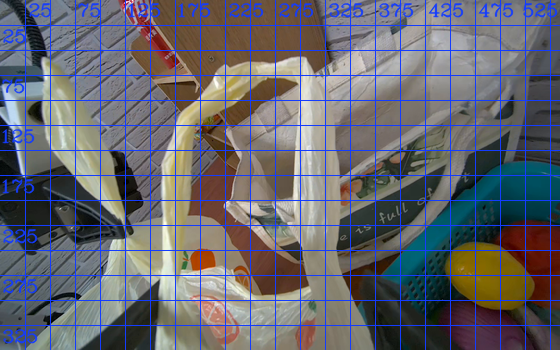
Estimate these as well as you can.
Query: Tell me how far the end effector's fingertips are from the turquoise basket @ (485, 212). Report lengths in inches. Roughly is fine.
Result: 11
